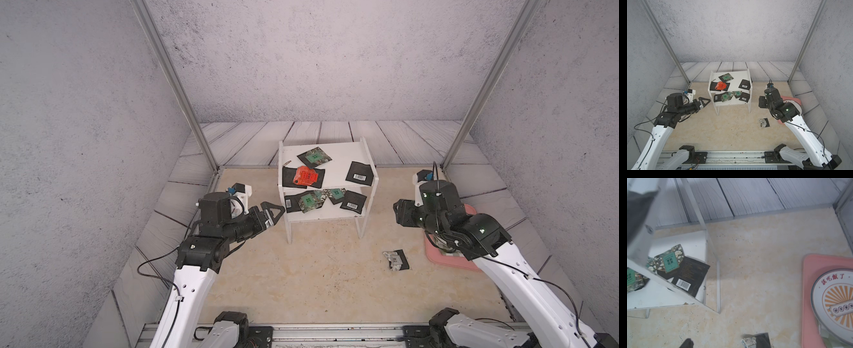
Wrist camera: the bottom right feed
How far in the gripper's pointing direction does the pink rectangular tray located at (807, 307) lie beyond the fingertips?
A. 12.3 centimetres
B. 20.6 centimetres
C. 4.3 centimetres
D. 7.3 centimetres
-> B.
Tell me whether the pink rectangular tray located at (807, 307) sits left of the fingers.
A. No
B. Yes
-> A.
